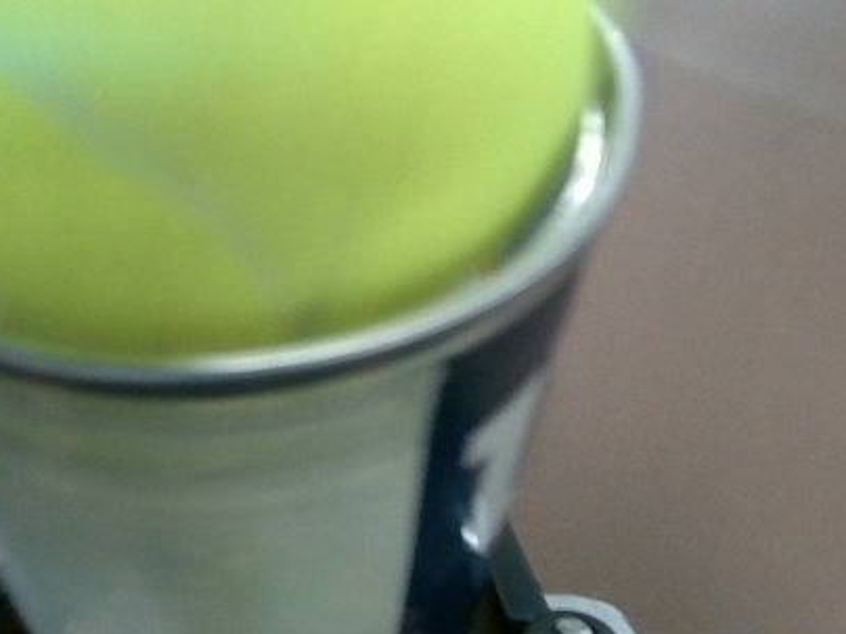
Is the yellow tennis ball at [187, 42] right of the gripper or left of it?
Left
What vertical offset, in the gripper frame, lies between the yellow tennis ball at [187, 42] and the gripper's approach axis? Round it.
4 inches up
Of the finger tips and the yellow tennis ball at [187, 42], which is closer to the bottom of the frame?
The finger tips
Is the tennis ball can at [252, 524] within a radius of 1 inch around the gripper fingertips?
No
